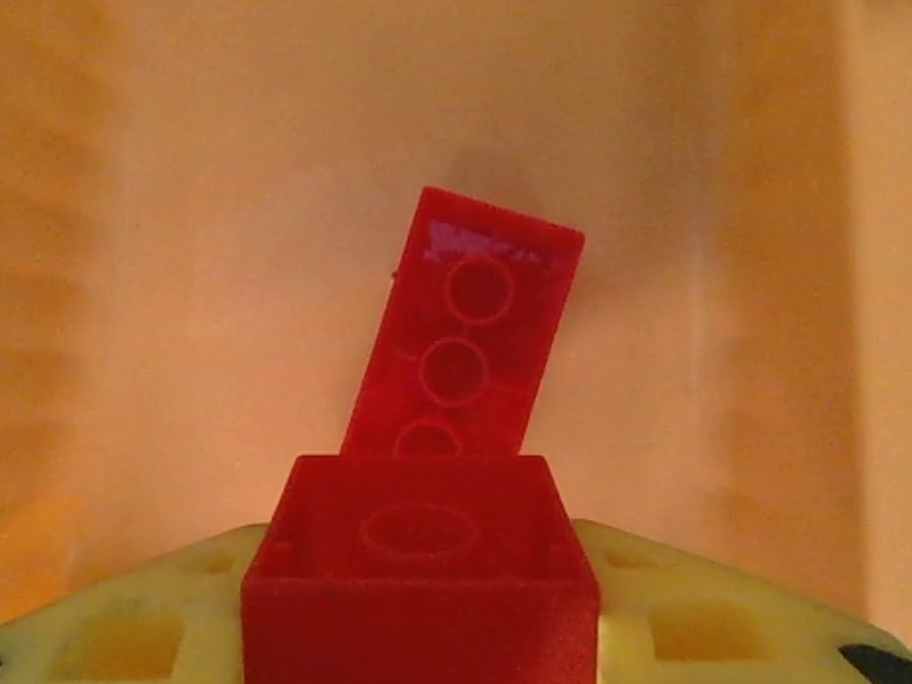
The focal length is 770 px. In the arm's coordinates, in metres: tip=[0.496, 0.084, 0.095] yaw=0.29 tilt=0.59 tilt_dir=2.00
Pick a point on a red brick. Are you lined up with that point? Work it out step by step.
Red brick: pixel (418, 598)
Spot straight below the gripper: (417, 564)
Error right in the image: about 0.003 m
Error up in the image: about 0.004 m
Image right, in the arm's axes = (cos(yaw), sin(yaw)) = (cos(0.29), sin(0.29)) = (0.958, 0.286)
Image up, in the arm's axes = (-sin(yaw), cos(yaw)) = (-0.286, 0.958)
Move = error right * image right + error up * image up = 0.003 * (0.958, 0.286) + 0.004 * (-0.286, 0.958) = (0.002, 0.005) m
New position = tip + move = (0.496, 0.084) + (0.002, 0.005) = (0.498, 0.089) m
Distance to move = sqrt(0.002^2 + 0.005^2) = 0.005 m
Lined up (within 0.02 m)? 0.005 < 0.02, so yes
